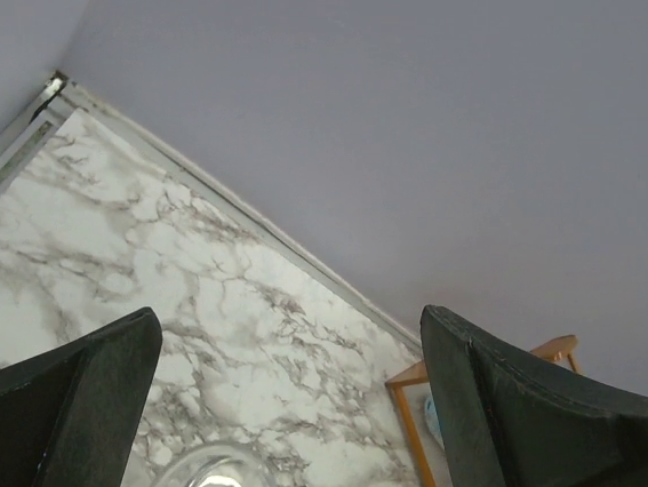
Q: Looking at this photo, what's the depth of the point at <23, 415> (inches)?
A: 3.0 in
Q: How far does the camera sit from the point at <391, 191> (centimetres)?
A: 64.4 cm
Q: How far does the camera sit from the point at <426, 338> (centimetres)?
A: 14.3 cm
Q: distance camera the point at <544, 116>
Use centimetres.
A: 50.8 cm
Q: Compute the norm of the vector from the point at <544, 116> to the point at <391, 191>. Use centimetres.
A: 21.4 cm
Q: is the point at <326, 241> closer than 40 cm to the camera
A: no
